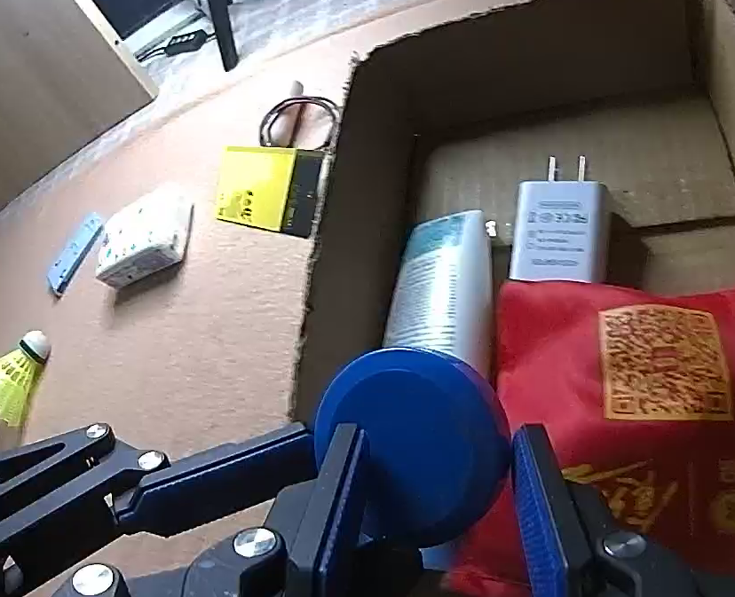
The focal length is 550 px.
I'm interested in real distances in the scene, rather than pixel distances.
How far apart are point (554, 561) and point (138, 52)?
2.314ft

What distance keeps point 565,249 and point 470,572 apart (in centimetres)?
11.8

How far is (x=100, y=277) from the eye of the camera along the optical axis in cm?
36.6

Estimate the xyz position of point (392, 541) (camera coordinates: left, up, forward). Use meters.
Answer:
(-0.004, -0.052, 0.109)

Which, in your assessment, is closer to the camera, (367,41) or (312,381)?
(312,381)

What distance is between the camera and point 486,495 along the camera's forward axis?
115 millimetres

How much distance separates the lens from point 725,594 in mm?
60

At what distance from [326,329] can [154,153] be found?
0.336 meters

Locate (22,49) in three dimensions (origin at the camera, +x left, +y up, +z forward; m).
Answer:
(0.383, 0.264, 0.463)

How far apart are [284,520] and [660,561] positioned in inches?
2.49

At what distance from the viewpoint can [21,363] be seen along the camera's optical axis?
39.3 cm

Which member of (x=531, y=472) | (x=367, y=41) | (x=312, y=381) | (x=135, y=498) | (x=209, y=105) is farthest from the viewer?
(x=209, y=105)

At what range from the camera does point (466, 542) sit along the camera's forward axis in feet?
0.489

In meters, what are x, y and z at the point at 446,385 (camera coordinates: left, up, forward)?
(-0.018, -0.019, 0.120)

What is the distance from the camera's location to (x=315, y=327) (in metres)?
0.196

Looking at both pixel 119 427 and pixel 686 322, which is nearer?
pixel 686 322

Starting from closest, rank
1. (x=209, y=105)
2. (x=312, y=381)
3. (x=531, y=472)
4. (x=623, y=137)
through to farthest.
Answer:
1. (x=531, y=472)
2. (x=312, y=381)
3. (x=623, y=137)
4. (x=209, y=105)

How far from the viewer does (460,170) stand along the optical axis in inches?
10.28

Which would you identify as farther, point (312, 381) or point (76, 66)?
point (76, 66)

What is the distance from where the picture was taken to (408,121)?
275mm

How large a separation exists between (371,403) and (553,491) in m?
0.050

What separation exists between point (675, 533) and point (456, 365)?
0.252 ft

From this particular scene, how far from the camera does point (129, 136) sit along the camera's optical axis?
509mm
